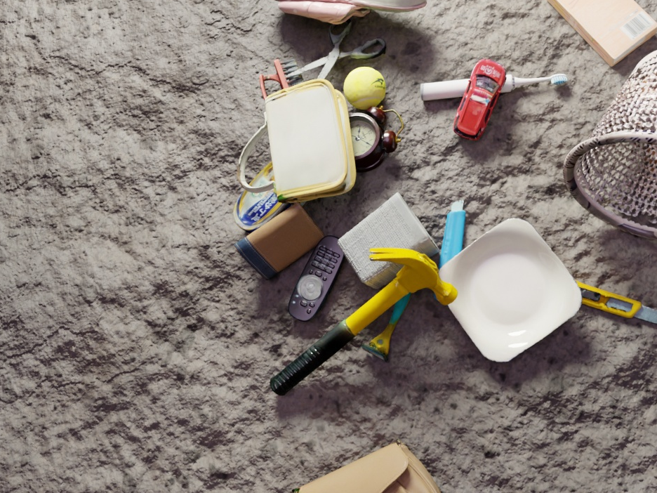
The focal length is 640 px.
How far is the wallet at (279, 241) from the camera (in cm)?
96.0
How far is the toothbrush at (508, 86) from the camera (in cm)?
98.6
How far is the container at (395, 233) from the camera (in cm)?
92.9
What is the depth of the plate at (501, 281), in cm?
90.1
